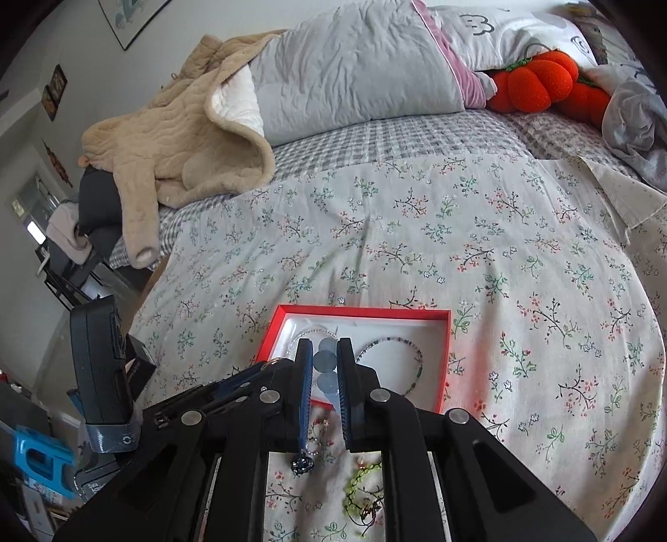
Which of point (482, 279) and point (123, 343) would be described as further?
point (482, 279)

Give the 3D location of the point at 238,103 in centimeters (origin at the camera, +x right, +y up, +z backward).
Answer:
(-26.2, 53.6, -60.0)

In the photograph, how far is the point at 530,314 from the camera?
208 mm

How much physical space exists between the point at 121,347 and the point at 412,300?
0.274 metres

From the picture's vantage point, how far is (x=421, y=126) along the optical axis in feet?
1.688

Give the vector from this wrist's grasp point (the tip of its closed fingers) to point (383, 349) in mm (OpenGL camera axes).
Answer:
(51, -25, -94)

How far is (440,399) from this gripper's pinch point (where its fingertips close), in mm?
97

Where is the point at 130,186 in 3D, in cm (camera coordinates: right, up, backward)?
(-79.3, 38.6, -76.0)

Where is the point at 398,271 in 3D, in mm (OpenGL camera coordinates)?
(90, 13, -309)

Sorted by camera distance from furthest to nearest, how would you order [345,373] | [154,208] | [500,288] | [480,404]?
[154,208], [500,288], [480,404], [345,373]

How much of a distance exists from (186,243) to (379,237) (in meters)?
0.552

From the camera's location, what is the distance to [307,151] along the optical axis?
0.601 metres

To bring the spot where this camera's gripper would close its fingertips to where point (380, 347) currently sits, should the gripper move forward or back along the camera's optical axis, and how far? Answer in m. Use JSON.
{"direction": "forward", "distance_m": 0.097}

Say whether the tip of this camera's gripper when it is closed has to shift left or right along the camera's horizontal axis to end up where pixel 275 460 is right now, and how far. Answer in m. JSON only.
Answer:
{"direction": "left", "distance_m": 0.055}

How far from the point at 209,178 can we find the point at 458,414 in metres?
0.821

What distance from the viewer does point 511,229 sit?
0.962 feet

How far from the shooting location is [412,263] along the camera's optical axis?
30.9cm

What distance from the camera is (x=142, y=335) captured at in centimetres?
45.6

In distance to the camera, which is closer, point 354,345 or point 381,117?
point 354,345

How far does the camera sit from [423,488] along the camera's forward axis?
4.1 centimetres

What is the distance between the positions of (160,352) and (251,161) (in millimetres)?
505

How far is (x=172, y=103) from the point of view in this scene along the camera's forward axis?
30.48 inches

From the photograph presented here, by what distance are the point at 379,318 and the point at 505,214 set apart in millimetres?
274

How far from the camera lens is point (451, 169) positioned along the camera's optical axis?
0.362 metres

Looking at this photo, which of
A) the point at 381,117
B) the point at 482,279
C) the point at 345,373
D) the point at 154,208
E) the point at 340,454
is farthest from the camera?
the point at 154,208

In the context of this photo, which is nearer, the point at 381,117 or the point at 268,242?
the point at 268,242

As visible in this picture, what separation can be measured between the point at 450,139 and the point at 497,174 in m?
0.141
